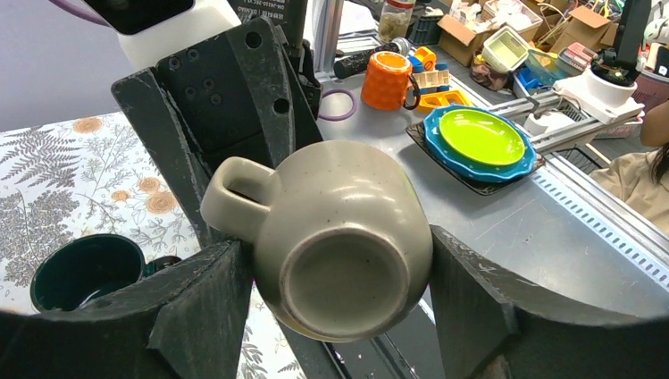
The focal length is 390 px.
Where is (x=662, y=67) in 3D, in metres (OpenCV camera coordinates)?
(2.119, -0.788, 2.378)

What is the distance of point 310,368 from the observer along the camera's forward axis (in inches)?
15.72

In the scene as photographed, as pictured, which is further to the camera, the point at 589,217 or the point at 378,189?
the point at 589,217

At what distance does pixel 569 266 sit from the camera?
541 millimetres

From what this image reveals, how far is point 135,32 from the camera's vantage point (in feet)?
0.598

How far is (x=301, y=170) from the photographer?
0.417ft

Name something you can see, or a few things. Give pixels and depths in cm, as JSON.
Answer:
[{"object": "teal mug", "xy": [87, 272], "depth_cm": 39.3}, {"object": "cup", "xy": [341, 236], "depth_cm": 10.9}]

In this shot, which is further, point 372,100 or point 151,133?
point 372,100

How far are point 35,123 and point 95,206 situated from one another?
0.792 feet

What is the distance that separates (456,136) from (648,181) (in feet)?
1.704

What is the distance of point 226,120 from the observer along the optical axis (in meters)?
0.183

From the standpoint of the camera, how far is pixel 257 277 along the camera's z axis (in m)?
0.123

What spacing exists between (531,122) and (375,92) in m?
0.343

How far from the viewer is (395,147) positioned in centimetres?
67.5

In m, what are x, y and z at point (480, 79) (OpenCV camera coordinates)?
(1.027, -0.773, 2.641)

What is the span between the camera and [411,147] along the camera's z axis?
2.235ft

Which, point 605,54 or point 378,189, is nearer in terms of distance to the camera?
point 378,189

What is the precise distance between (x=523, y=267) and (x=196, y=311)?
0.537 metres
